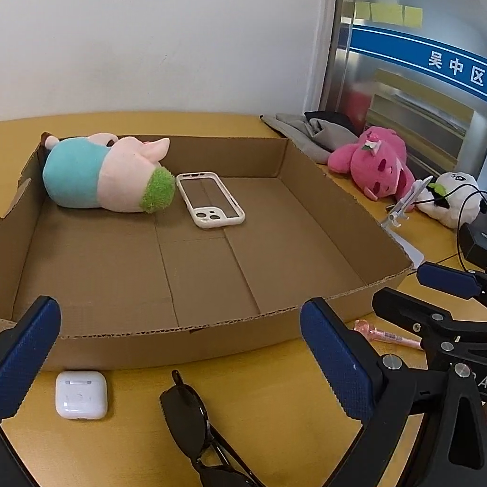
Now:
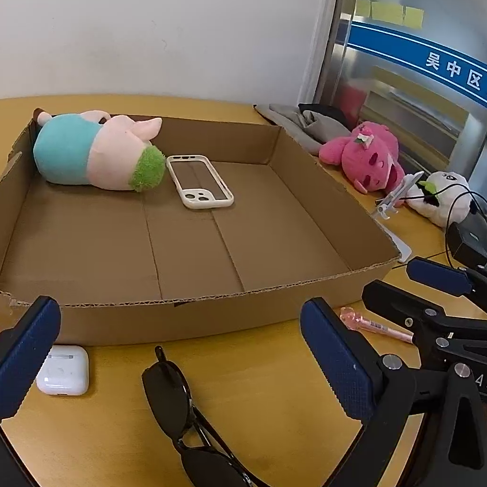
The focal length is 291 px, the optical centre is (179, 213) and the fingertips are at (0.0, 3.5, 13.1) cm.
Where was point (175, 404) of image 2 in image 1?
[193, 425]
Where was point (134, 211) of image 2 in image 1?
[146, 233]
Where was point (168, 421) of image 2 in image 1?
[186, 441]
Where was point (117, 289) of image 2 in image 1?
[133, 313]
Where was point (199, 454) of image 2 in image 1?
[217, 473]
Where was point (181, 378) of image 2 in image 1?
[197, 400]
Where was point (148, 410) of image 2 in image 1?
[166, 432]
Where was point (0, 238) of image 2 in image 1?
[14, 266]
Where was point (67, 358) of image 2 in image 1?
[85, 383]
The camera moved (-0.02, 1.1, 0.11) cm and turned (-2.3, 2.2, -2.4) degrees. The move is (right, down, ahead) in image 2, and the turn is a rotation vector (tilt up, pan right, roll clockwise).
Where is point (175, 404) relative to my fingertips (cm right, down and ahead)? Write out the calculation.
In image 1: (193, 425)
Lens distortion: too large to triangulate
Depth by eye ≈ 16.5 cm
Right of the camera ≈ -0.2 cm
Down from the camera ≈ 12.8 cm
From the fingertips = (right, down, depth) − fingertips = (-0.2, 12.8, 16.5) − (0.0, 3.5, 13.1) = (-0.2, 9.3, 3.4) cm
Would closing now pinch that exact spot? no
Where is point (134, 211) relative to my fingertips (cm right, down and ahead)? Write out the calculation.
In image 1: (146, 233)
Lens distortion: small
Corrected for the turn = (146, 233) rotated by (2.3, -2.2, 2.4) degrees = (134, 220)
Disparity in y = 220 − 211 = 9 px, too small to triangulate
Depth by eye ≈ 37.1 cm
Right of the camera = (x − centre x) × depth / focal length = (134 − 179) × 37.1 / 291 = -5.7 cm
Down from the camera = (y − centre y) × depth / focal length = (211 − 213) × 37.1 / 291 = -0.3 cm
From the fingertips = (right, down, depth) − fingertips = (-5.7, -0.3, 37.1) − (0.0, 3.5, 13.1) = (-5.7, -3.8, 24.0) cm
Would closing now pinch that exact spot? no
